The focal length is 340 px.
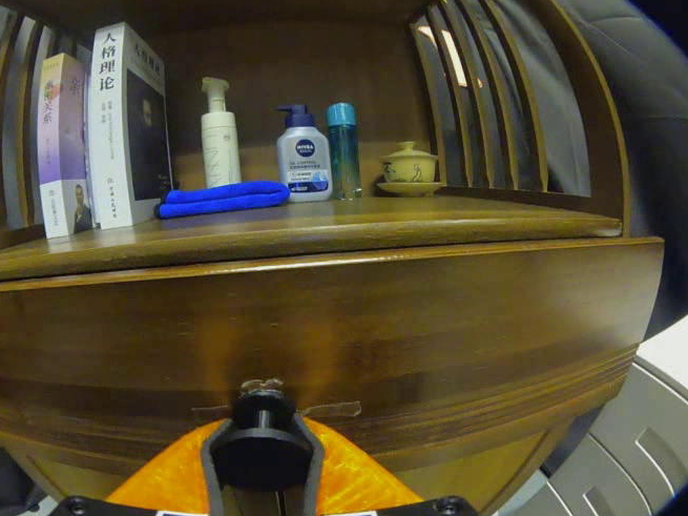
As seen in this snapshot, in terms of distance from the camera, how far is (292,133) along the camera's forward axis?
375mm

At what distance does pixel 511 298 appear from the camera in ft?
0.470

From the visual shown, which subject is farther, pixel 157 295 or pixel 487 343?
pixel 487 343

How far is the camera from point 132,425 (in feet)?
0.406

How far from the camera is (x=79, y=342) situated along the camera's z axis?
111 millimetres

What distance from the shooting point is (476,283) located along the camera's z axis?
13.8 cm

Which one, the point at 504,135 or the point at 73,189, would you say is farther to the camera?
the point at 504,135

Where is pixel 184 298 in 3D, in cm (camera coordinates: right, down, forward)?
(-5.9, 1.7, 11.7)

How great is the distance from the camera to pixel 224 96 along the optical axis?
37.3 centimetres

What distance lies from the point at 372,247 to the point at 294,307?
42mm

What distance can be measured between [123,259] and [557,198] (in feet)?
1.108

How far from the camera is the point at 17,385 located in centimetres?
10.8

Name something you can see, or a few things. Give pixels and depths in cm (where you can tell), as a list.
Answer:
- slim teal bottle (341,148): 40.2 cm
- white pump bottle (219,143): 37.1 cm
- folded blue cloth (222,200): 32.3 cm
- dark wooden cabinet (113,316): 11.3 cm
- small lidded cup (409,167): 42.0 cm
- black round knob (263,447)

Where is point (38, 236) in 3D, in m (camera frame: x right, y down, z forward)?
(-0.323, -0.036, 0.263)

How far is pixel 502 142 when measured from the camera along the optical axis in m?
0.345

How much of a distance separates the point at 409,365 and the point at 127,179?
29.3 centimetres

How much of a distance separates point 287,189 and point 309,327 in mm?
253
